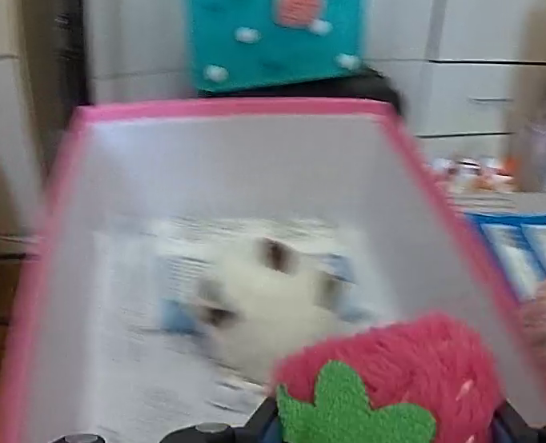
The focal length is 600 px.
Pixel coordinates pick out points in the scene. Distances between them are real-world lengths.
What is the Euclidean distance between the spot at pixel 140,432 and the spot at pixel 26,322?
About 10.9 cm
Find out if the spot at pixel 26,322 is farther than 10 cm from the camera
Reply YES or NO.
YES
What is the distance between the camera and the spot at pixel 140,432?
About 29.9 cm
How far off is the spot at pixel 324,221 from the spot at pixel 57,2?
About 112.6 cm
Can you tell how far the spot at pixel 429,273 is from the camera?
About 32.5 cm
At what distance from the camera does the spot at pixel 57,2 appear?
About 127.1 cm
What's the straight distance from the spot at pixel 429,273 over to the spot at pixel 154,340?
About 16.9 cm
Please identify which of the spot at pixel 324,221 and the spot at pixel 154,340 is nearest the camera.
The spot at pixel 154,340
